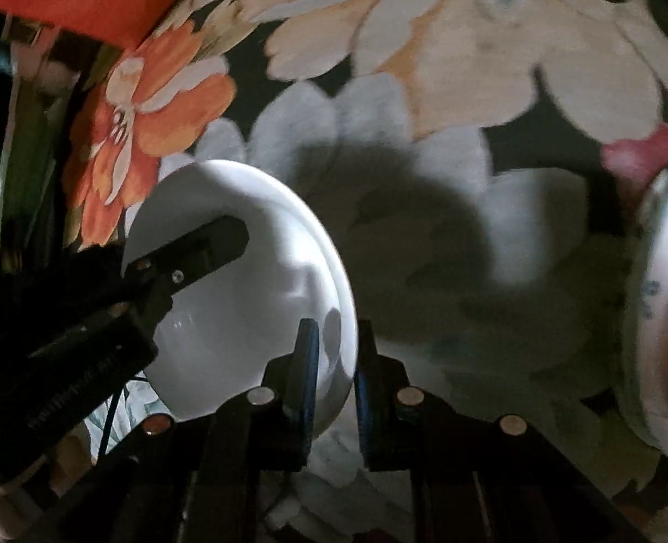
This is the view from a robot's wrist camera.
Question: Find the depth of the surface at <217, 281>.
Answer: 0.156 m.

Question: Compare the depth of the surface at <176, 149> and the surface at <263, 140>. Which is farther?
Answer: The surface at <176, 149>.

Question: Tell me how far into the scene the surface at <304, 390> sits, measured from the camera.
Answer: 0.084 m.

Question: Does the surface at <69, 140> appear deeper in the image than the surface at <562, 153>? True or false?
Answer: True.

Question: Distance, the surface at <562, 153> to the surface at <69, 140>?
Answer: 0.680 m.

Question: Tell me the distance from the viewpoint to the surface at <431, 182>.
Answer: 0.210 m.

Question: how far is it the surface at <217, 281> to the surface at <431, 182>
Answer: 0.147 m.

